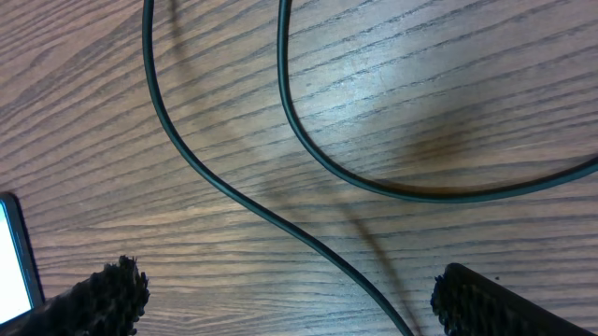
**How far off is the phone from whoever took this picture? No need to be exact.**
Looking through the camera, the phone is about 23 centimeters away.

**Would the gripper have to move left or right to meet the phone?**
Horizontally, the phone is offset from the gripper to the left.

